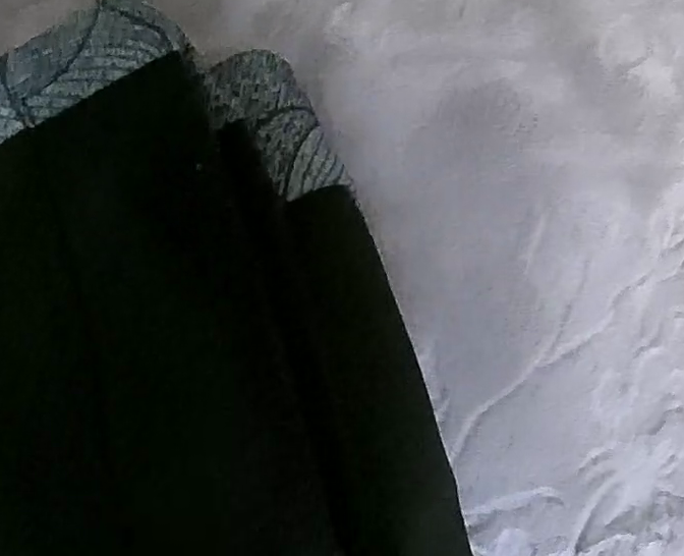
Measure how far the point at (339, 350) and the point at (292, 497) are from each other.
(A) 5.6cm
(B) 3.2cm
-> (B) 3.2cm
Which one is closer to the lens, the point at (540, 179) or the point at (339, 350), in this image?
(A) the point at (540, 179)
(B) the point at (339, 350)
-> (B) the point at (339, 350)
Can you measure the point at (514, 465) to the point at (540, 179)?
(A) 7.9cm
(B) 11.3cm
-> (A) 7.9cm
Less than 18cm from the camera: is that where the point at (200, 167) is?
(A) Yes
(B) No
-> (A) Yes
